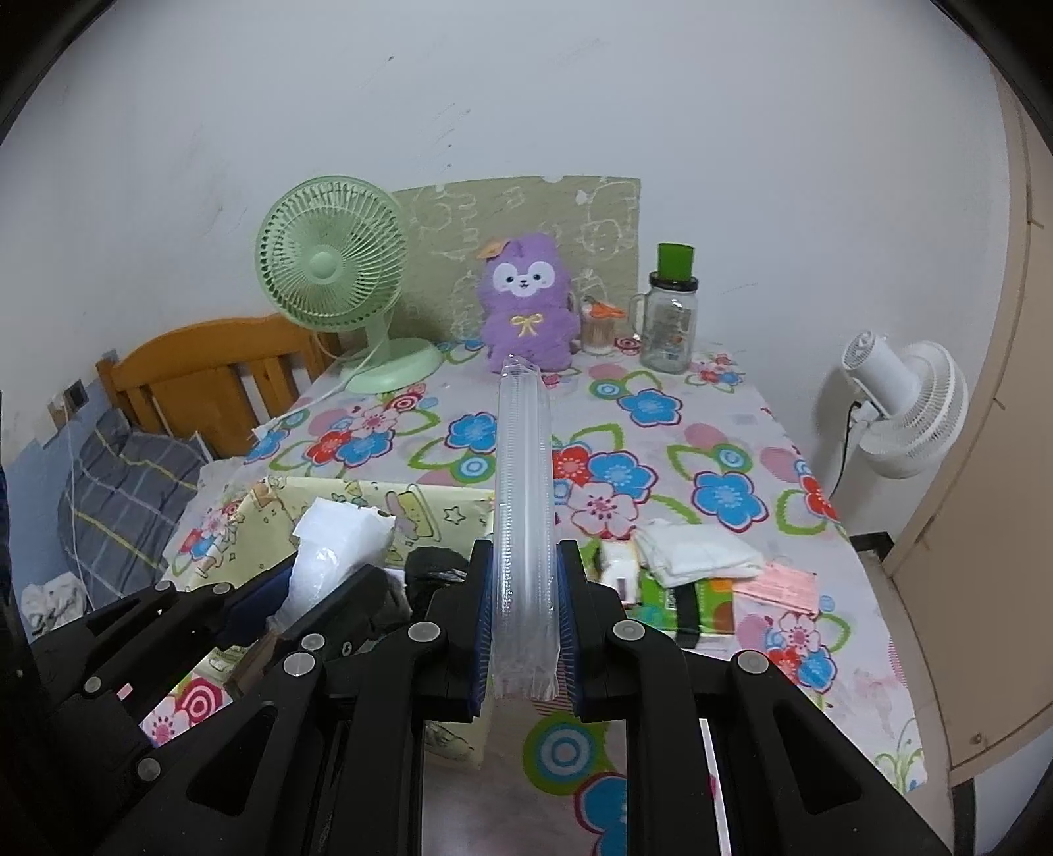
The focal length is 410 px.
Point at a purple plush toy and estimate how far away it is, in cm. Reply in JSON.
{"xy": [524, 286], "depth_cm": 54.8}
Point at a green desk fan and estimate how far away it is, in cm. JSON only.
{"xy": [330, 245], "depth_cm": 40.0}
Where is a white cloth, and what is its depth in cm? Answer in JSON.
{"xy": [682, 554], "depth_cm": 25.5}
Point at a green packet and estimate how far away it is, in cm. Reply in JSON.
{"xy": [656, 610], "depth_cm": 24.8}
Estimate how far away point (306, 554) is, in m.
0.13
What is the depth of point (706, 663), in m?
0.07
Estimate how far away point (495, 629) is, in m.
0.10
